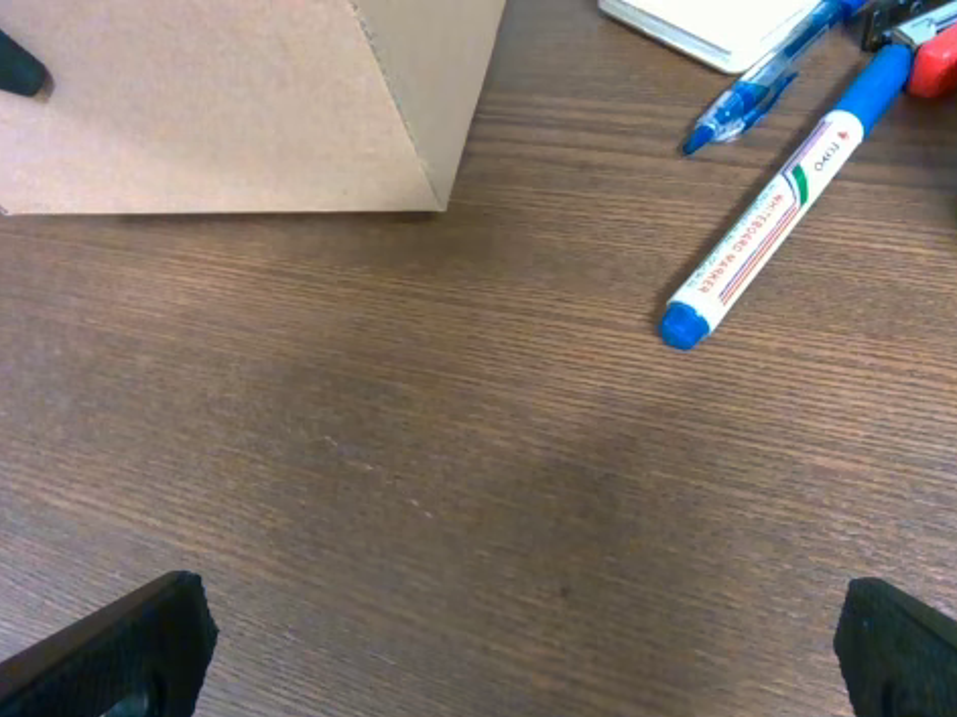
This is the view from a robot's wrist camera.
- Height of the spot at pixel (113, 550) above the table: 0.0 inches
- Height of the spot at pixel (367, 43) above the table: 3.3 inches
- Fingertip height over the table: 3.4 inches
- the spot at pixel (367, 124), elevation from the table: 2.2 inches
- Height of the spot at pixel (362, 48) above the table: 3.2 inches
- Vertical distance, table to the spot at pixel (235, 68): 3.2 inches
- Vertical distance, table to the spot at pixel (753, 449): 0.0 inches
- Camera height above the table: 7.2 inches
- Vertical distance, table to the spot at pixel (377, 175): 1.3 inches
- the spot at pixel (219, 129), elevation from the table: 2.3 inches
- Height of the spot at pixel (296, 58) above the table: 3.2 inches
